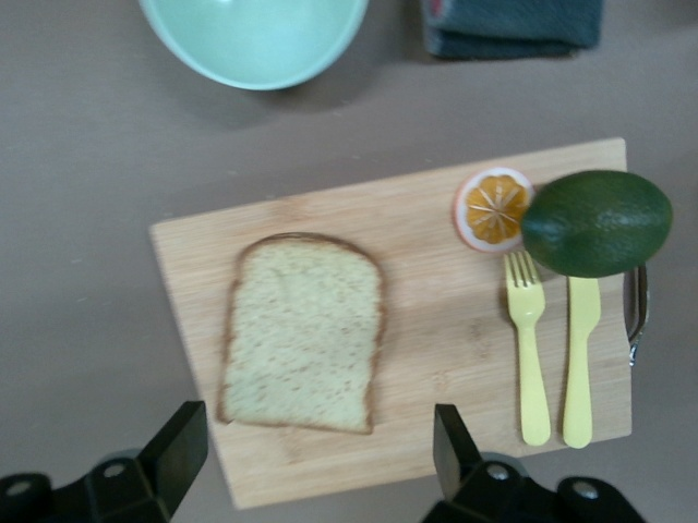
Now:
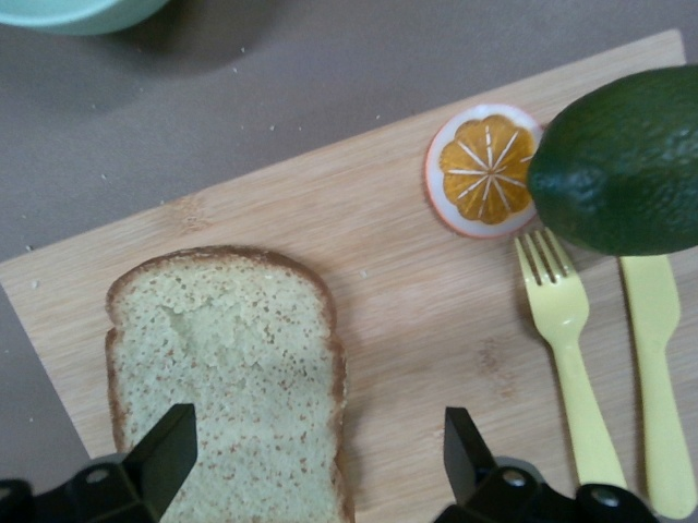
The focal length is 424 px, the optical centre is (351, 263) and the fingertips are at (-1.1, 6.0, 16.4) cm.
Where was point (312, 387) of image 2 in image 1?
[362, 334]
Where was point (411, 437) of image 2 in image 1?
[416, 378]
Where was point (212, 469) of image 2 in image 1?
[285, 381]
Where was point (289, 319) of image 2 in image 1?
[356, 288]
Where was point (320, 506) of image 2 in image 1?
[353, 414]
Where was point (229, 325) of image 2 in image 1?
[315, 287]
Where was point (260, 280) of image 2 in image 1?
[341, 260]
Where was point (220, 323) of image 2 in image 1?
[310, 284]
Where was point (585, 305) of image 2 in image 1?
[542, 304]
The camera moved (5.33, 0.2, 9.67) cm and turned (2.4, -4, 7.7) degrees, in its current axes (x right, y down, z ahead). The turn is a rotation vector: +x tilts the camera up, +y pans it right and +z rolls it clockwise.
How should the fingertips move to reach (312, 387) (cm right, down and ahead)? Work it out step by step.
In image 1: (362, 334)
Lens distortion: small
Corrected for the turn = (362, 334) rotated by (-2.4, 4, -7.7) degrees = (403, 349)
Disparity in x = 403 − 312 = 91 px
Pixels from centre = 403 − 351 = 52 px
Depth = (focal length × move right − pixels from centre × move ahead) ÷ disparity = (424 × 5.33 − 52 × 9.67) ÷ 91 = (2259.92 − 502.84) ÷ 91 = 1757.08 ÷ 91 = 19.3 cm
Right of the camera = (x − centre x) × depth ÷ focal length = (312 − 351) × 19.3 ÷ 424 = -1.8 cm
Down from the camera = (y − centre y) × depth ÷ focal length = (387 − 263) × 19.3 ÷ 424 = 5.6 cm
Offset = (right, down, depth) − fingertips = (-1.8, 5.6, 19.3) − (-1.1, 6.0, 16.4) = (-0.7, -0.4, 2.9) cm
Between the fingers? no
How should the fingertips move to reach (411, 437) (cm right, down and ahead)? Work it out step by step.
In image 1: (416, 378)
Lens distortion: small
Corrected for the turn = (416, 378) rotated by (-2.4, 4, -7.7) degrees = (464, 387)
Disparity in x = 464 − 411 = 53 px
Pixels from centre = 464 − 351 = 113 px
Depth = (focal length × move right − pixels from centre × move ahead) ÷ disparity = (424 × 5.33 − 113 × 9.67) ÷ 53 = (2259.92 − 1092.71) ÷ 53 = 1167.21 ÷ 53 = 22.0 cm
Right of the camera = (x − centre x) × depth ÷ focal length = (411 − 351) × 22.0 ÷ 424 = 3.1 cm
Down from the camera = (y − centre y) × depth ÷ focal length = (437 − 263) × 22.0 ÷ 424 = 9.0 cm
Offset = (right, down, depth) − fingertips = (3.1, 9.0, 22.0) − (-1.1, 6.0, 16.4) = (4.2, 3.0, 5.6) cm
Between the fingers? no
